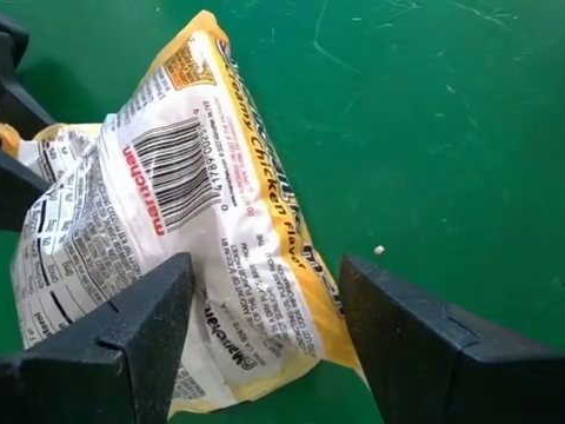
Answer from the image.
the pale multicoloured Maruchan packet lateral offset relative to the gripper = 3.1 centimetres left
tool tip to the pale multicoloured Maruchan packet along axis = 1.1 centimetres
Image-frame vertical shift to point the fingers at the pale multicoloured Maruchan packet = up
